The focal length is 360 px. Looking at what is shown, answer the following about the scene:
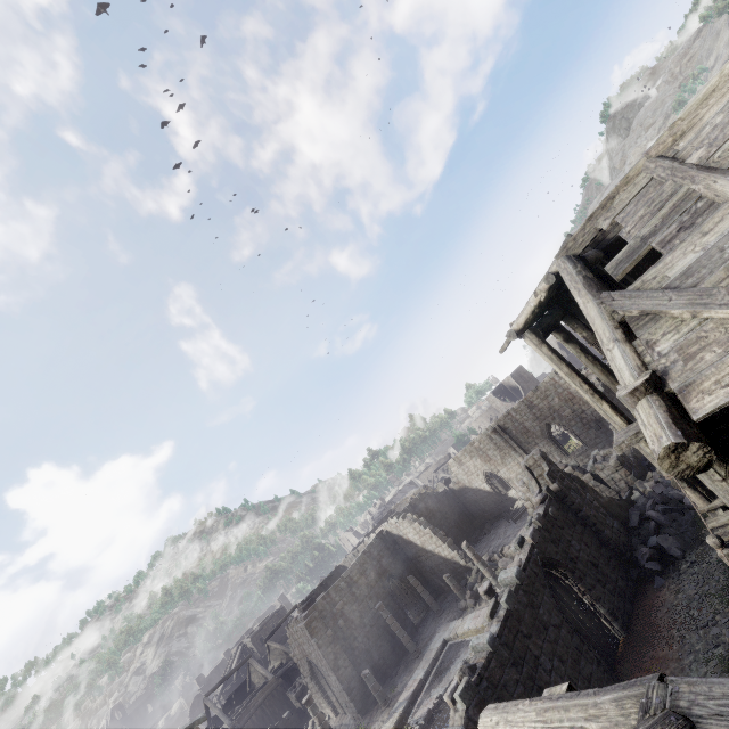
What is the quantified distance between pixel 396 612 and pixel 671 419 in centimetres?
3069

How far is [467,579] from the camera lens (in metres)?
26.9

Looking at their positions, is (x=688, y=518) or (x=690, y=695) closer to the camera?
(x=690, y=695)

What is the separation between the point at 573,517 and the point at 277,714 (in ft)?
118

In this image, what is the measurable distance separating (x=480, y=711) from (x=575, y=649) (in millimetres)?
4331

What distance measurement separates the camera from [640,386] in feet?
16.3

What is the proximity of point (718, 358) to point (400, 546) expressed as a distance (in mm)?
32071

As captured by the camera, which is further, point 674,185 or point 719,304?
point 674,185

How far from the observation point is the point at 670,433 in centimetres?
436

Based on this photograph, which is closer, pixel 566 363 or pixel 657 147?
pixel 657 147

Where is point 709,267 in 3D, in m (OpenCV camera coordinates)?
(4.96, -1.40, 5.24)

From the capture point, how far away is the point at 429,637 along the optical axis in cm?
2552

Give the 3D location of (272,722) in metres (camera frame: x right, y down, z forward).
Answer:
(-8.30, 32.43, 33.00)

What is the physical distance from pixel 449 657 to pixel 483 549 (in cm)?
1109

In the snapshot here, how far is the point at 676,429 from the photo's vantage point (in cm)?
436

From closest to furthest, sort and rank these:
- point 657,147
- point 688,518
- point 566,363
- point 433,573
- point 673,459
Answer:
point 673,459, point 657,147, point 566,363, point 688,518, point 433,573

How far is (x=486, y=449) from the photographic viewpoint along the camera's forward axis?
3484 centimetres

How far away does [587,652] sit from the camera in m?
11.3

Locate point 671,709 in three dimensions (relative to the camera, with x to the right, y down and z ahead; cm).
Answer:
(194, 218, 231)

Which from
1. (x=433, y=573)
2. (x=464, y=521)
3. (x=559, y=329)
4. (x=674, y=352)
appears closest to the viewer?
(x=674, y=352)

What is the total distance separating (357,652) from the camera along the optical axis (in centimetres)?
2569

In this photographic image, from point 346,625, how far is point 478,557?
37.1 ft

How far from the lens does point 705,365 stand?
4.54 metres
